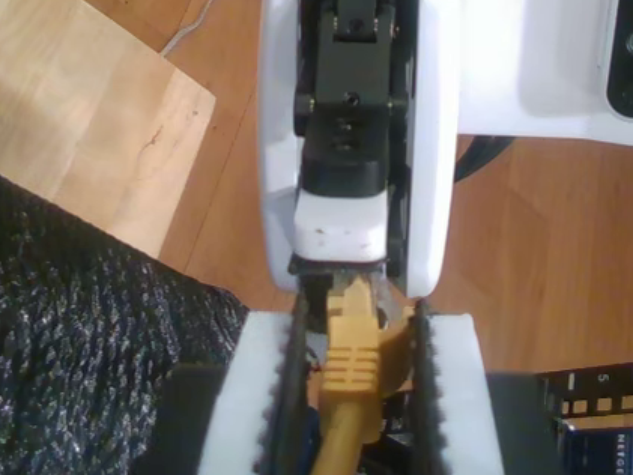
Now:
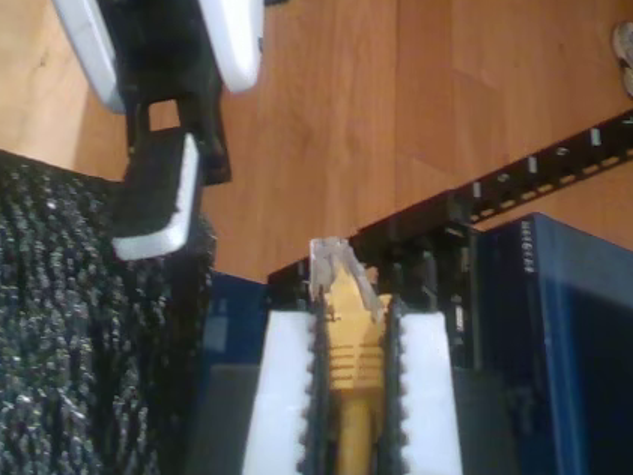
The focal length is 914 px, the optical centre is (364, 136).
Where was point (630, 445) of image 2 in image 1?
out of view
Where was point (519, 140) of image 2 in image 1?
[558, 271]
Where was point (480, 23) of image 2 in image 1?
[542, 147]
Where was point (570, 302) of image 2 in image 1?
out of view
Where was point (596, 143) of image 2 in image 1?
out of view
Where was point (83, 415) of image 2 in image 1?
out of view
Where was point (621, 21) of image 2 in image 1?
out of view
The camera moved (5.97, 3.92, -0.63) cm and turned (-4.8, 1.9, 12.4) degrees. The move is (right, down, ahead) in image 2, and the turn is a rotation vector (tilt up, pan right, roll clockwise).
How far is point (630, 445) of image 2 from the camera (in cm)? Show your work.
In image 1: out of view, so can't triangulate
Estimated depth ≈ 51.2 cm
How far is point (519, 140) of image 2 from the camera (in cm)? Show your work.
In image 1: (558, 271)
Lens distortion: small
With the camera's turn undone = (558, 271) rotated by (4.8, -1.9, -12.4) degrees = (541, 153)
Disparity in x = 541 − 519 = 22 px
Pixels from centre = 541 − 364 = 177 px
Depth = (focal length × move right − pixels from centre × move ahead) / disparity = (914 × 5.97 − 177 × (-0.63)) / 22 = (5456.58 − (-111.51)) / 22 = 5568.09 / 22 = 253.1 cm
